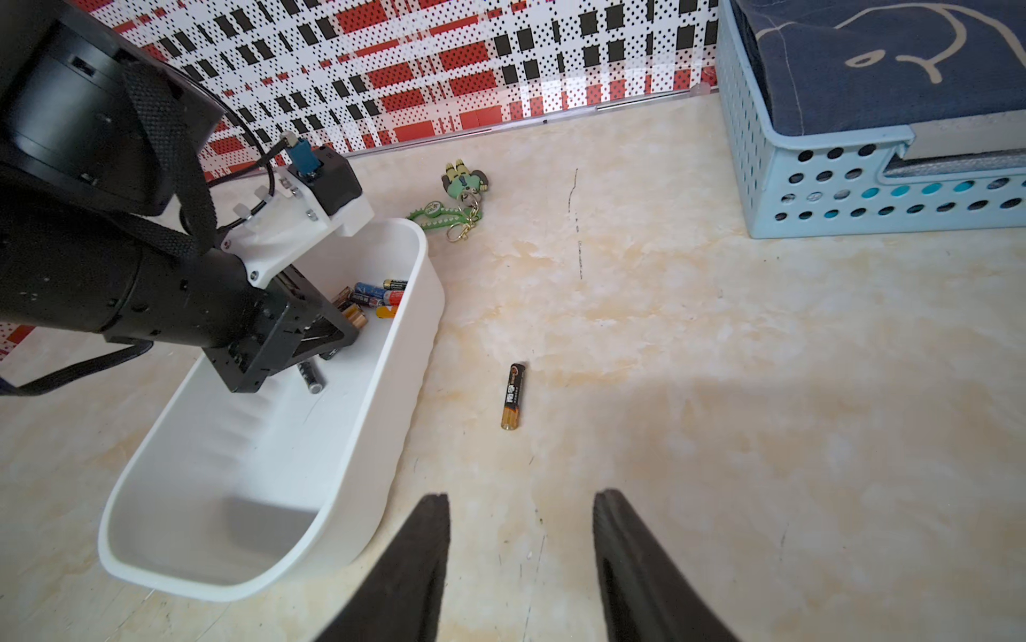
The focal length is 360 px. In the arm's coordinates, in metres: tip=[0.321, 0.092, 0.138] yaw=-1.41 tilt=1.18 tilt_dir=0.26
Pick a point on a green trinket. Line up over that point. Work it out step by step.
Green trinket: pixel (463, 188)
Going straight down, the gripper lands at: (577, 583)
Offset right in the picture ≈ -0.087 m
Offset up in the picture ≈ 0.335 m
Picture right, in the arm's axes = (cos(yaw), sin(yaw)) = (cos(-1.41), sin(-1.41)) = (0.160, -0.987)
Picture up, in the arm's axes = (-sin(yaw), cos(yaw)) = (0.987, 0.160)
Move = offset right * picture right + offset up * picture up = -0.087 * (0.160, -0.987) + 0.335 * (0.987, 0.160) = (0.317, 0.139) m
New position = tip + move = (0.321, 0.092) + (0.317, 0.139) = (0.638, 0.231) m
Length of the move = sqrt(0.317^2 + 0.139^2) = 0.346 m
Lined up to begin with (within 0.02 m)? 0.346 >= 0.02, so no
